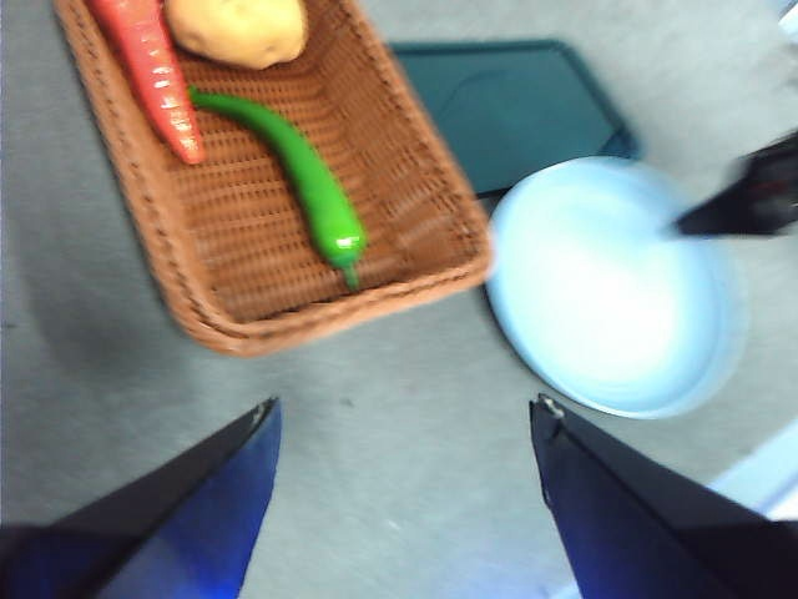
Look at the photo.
I need to line up with the tan-yellow potato seen at (x=238, y=25). How far sideways? Answer in centimetres. 11.0 cm left
Distance, please: fingertips to the glossy green elongated pepper seen at (x=301, y=181). Answer in centimetres. ~26.1 cm
Alignment to the red-orange carrot seen at (x=151, y=69), two components please: lateral and vertical. Answer in centimetres. 15.0 cm left, 8.1 cm up
Along the approach vector, what's the offset from the TCP to the round pale blue plate seen at (x=611, y=293)? Answer in centimetres. ~32.7 cm
Is the brown woven wicker basket seen at (x=268, y=293) within 5 cm of the gripper's line of approach? no
Is it a move to the right to line the TCP up with the round pale blue plate seen at (x=611, y=293)? yes
